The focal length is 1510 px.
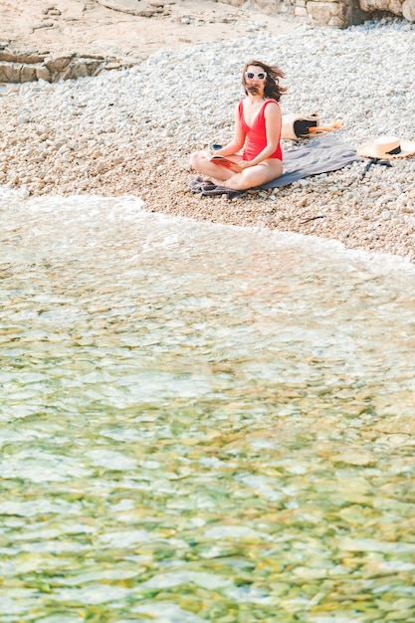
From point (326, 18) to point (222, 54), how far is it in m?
2.75

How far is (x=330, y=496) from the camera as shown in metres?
6.30

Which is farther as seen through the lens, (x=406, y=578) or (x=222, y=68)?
(x=222, y=68)

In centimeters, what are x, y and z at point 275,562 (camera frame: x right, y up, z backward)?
(25, -93, -561)

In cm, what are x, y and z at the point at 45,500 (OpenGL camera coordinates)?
(-67, -78, -627)

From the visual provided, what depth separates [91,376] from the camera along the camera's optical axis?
27.1 ft

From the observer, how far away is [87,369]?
8430mm

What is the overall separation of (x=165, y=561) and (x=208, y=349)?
338cm

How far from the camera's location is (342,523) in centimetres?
598

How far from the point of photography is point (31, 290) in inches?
422

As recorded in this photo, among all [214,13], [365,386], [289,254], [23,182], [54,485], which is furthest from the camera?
[214,13]

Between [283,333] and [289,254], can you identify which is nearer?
[283,333]

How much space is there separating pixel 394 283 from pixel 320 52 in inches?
397

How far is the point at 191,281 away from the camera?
10983 mm

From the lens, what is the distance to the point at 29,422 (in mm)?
7387

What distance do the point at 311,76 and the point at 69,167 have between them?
407 centimetres

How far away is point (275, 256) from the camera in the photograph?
11.9 metres

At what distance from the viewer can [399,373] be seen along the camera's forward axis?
8.25m

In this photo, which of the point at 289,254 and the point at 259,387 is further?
the point at 289,254

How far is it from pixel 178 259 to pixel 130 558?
6321 millimetres

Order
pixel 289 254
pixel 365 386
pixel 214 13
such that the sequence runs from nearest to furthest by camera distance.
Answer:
pixel 365 386
pixel 289 254
pixel 214 13

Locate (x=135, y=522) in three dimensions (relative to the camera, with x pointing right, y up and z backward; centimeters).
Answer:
(-28, -84, -601)

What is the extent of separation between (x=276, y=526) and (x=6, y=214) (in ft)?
28.2
